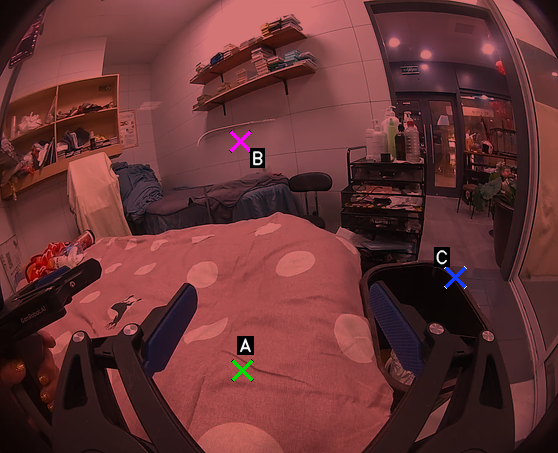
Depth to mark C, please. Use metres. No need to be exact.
About 0.31 m
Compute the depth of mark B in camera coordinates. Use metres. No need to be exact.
About 1.76 m
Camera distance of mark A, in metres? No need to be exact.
About 0.17 m
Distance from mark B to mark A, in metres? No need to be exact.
About 1.85 m
